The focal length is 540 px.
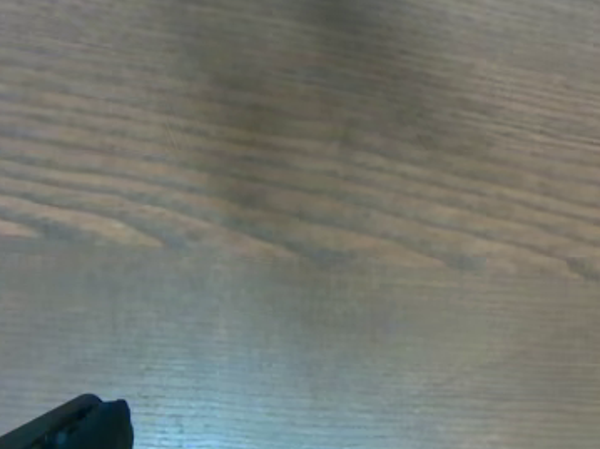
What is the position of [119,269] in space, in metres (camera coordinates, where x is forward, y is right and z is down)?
(0.303, -0.093, 0.024)

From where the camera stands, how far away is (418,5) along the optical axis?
33.5 centimetres

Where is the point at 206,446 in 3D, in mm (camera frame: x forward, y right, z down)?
(293, -48, 117)

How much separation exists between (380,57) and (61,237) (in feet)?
0.67

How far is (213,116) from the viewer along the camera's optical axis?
31.7cm

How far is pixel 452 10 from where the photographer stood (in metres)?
0.34

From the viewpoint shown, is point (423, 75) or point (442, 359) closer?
point (442, 359)

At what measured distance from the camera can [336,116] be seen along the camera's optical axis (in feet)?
1.05

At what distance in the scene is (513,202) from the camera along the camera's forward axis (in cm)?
32.1

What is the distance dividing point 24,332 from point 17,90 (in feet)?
0.42

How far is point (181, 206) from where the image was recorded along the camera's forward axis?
30.9cm

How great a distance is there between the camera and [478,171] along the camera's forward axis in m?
0.32

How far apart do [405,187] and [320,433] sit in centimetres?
14.7

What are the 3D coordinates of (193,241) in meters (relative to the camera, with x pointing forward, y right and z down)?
(0.307, -0.056, 0.009)

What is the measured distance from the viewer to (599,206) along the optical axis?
32.4cm

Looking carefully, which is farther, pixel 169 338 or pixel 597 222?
pixel 597 222

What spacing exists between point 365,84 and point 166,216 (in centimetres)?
13.7

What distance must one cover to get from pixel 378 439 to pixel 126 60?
0.25 m

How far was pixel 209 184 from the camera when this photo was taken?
1.023ft

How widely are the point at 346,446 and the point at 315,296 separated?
0.09 meters
